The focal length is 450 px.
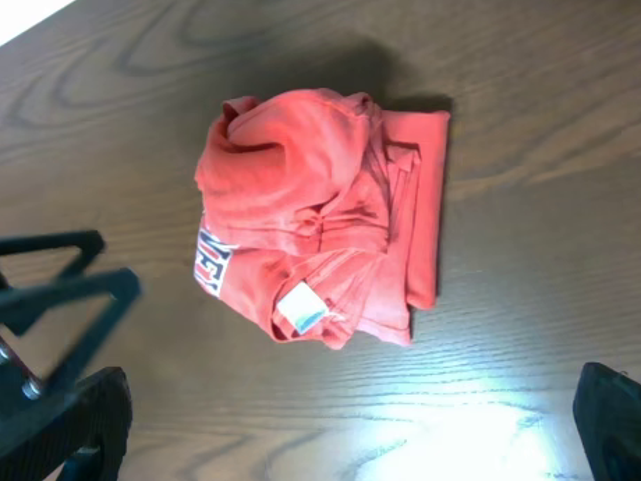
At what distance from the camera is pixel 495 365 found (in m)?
0.36

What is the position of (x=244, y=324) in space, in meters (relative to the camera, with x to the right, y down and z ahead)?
(-0.076, 0.084, 0.465)

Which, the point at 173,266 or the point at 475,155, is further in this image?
the point at 173,266

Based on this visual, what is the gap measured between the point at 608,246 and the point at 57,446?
0.36 meters

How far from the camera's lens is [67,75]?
56.6 cm

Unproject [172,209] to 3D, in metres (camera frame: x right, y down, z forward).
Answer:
(-0.160, -0.033, 0.501)

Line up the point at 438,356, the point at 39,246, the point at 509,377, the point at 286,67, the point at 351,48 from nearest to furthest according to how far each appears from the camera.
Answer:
the point at 39,246 → the point at 509,377 → the point at 438,356 → the point at 351,48 → the point at 286,67

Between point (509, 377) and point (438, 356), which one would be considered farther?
point (438, 356)

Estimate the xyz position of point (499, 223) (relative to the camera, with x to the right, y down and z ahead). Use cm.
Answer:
(14.5, -1.4, 35.5)

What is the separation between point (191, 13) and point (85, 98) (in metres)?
0.18

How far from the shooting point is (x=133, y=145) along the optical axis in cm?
52.4

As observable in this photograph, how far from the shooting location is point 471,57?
1.182ft

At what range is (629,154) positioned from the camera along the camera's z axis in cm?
31.3

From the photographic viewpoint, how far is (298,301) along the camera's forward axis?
1.289 ft

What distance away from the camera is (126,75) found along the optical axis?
1.724 ft

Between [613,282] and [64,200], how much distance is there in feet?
1.95

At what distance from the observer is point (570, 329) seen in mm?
334

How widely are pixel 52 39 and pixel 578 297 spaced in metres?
0.65

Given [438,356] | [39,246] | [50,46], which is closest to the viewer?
[39,246]

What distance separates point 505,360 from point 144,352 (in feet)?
1.27

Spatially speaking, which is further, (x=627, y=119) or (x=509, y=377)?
(x=509, y=377)

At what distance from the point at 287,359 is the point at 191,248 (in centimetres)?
15.7

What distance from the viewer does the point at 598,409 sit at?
0.275 ft
